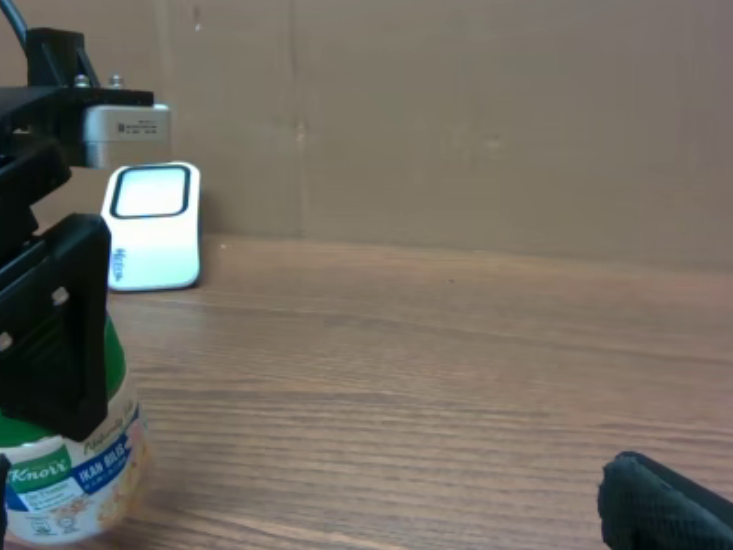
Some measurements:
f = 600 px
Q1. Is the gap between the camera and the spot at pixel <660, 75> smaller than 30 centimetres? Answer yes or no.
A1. No

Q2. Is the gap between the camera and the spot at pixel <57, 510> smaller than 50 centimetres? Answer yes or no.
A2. Yes

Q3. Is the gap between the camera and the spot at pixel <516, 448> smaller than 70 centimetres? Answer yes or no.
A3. Yes

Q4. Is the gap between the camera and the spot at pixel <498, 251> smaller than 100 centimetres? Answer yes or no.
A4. Yes

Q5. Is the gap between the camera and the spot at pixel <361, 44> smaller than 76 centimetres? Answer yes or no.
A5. Yes

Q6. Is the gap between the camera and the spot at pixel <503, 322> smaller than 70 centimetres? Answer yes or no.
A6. Yes

